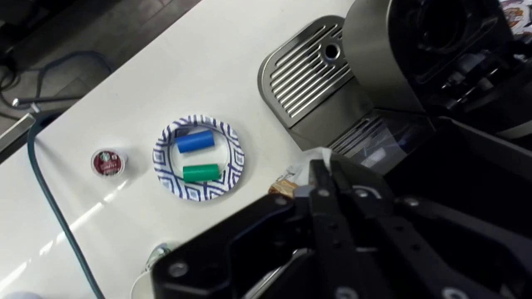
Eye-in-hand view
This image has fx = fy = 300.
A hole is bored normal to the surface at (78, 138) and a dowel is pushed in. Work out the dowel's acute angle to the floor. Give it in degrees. 90
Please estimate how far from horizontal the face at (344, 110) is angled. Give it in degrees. 12
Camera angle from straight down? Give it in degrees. 16
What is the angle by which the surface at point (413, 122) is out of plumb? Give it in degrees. 1
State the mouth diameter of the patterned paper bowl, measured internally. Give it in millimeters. 135
